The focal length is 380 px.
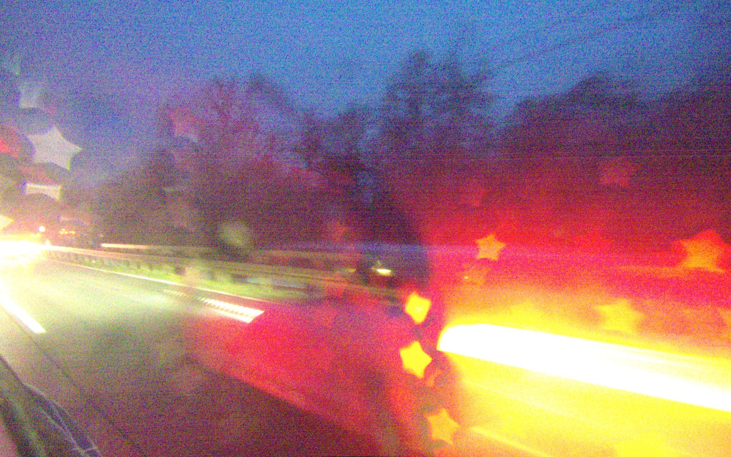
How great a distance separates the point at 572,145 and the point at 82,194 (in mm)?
41260

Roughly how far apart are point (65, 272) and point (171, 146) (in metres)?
48.1

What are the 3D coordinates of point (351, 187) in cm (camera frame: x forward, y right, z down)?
(5009, -110, -502)

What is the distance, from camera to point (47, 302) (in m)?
8.81

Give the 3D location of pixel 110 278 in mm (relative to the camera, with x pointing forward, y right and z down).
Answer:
(13543, -8907, 1798)

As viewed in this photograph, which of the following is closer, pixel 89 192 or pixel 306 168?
pixel 89 192

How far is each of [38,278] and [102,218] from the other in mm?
27119

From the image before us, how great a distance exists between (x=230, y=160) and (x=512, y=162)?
163ft

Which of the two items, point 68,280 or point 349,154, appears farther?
point 349,154

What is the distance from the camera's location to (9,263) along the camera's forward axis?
65.3 ft

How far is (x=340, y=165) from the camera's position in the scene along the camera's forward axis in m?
52.2

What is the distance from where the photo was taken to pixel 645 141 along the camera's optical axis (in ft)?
53.0

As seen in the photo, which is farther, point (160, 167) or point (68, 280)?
point (160, 167)

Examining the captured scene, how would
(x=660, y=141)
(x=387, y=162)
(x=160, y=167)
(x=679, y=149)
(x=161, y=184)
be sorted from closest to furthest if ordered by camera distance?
1. (x=660, y=141)
2. (x=679, y=149)
3. (x=387, y=162)
4. (x=161, y=184)
5. (x=160, y=167)

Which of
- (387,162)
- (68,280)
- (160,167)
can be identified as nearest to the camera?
(68,280)

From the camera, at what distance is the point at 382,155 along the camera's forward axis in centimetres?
4911

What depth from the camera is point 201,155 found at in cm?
5624

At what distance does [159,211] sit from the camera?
69.8 meters

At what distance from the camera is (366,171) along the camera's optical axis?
5453 centimetres

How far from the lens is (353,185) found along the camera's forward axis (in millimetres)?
50495

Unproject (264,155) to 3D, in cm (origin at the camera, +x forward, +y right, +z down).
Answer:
(6074, -1528, -1115)

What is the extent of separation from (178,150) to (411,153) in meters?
42.9

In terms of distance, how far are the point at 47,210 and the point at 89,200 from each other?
30.5 meters
